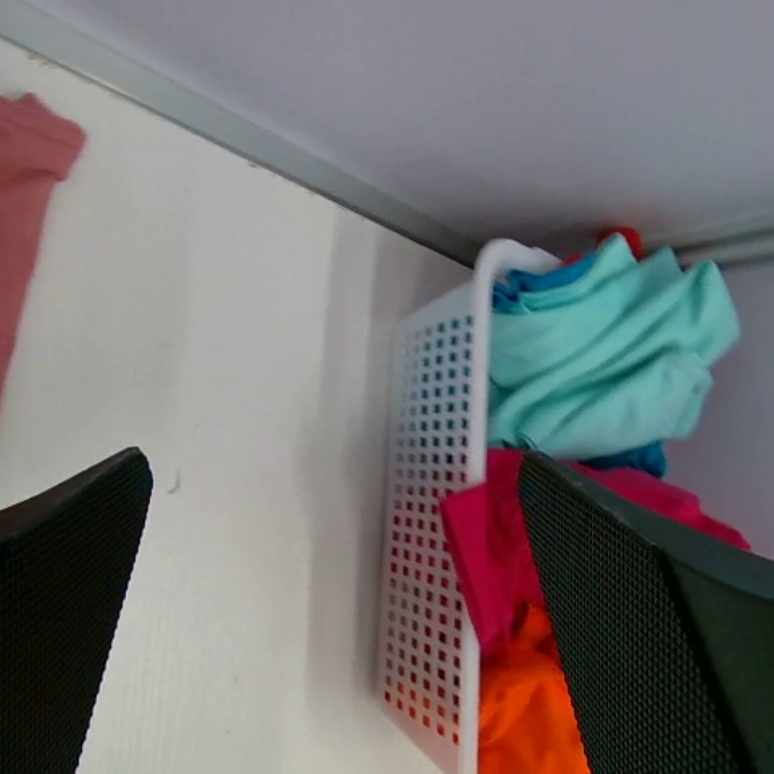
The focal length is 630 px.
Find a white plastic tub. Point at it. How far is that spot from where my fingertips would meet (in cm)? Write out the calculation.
Where the fingertips would meet: at (329, 462), depth: about 14.9 cm
White plastic tub: at (441, 363), depth: about 40.1 cm
Forward = object depth - fingertip depth = 40.1 - 14.9 = 25.2 cm
Right of the fingertips: about 6.6 cm
Down from the fingertips: about -3.2 cm
Straight-line distance = sqrt(forward^2 + right^2 + down^2) = sqrt(25.2^2 + 6.6^2 + (-3.2)^2) = 26.2 cm
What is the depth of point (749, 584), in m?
0.07
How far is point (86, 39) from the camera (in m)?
0.33
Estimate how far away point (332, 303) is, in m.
0.43
